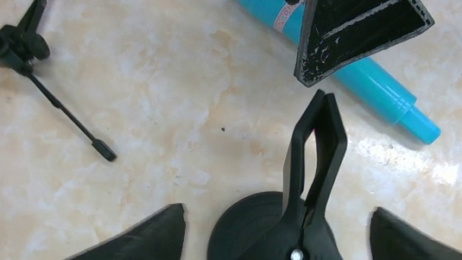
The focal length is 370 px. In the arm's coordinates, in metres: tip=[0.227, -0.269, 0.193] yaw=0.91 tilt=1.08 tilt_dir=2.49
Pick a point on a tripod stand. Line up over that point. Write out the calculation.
Tripod stand: at (15, 45)
Going straight down, the gripper lands at: (273, 217)
Offset right in the picture ≈ -0.219 m
Offset up in the picture ≈ 0.153 m
Picture right, in the arm's axes = (cos(yaw), sin(yaw)) = (cos(0.91), sin(0.91)) = (0.614, 0.790)
Picture up, in the arm's axes = (-sin(yaw), cos(yaw)) = (-0.790, 0.614)
Move = offset right × picture right + offset up × picture up = -0.219 × (0.614, 0.790) + 0.153 × (-0.790, 0.614) = (-0.255, -0.079) m
New position = tip + move = (0.227, -0.269) + (-0.255, -0.079) = (-0.028, -0.348) m
Length of the move = √((-0.255)² + (-0.079)²) = 0.267 m
Lined up already (within 0.02 m)? 0.267 ≥ 0.02, so no
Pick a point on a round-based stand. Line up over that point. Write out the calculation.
Round-based stand: at (250, 218)
Going straight down, the gripper lands at: (273, 217)
Offset right in the picture ≈ -0.020 m
Offset up in the picture ≈ 0.013 m
Picture right, in the arm's axes = (cos(yaw), sin(yaw)) = (cos(0.91), sin(0.91)) = (0.614, 0.790)
Picture up, in the arm's axes = (-sin(yaw), cos(yaw)) = (-0.790, 0.614)
Move = offset right × picture right + offset up × picture up = -0.020 × (0.614, 0.790) + 0.013 × (-0.790, 0.614) = (-0.023, -0.008) m
New position = tip + move = (0.227, -0.269) + (-0.023, -0.008) = (0.204, -0.277) m
Length of the move = √((-0.023)² + (-0.008)²) = 0.024 m
Lined up already (within 0.02 m)? 0.024 ≥ 0.02, so no
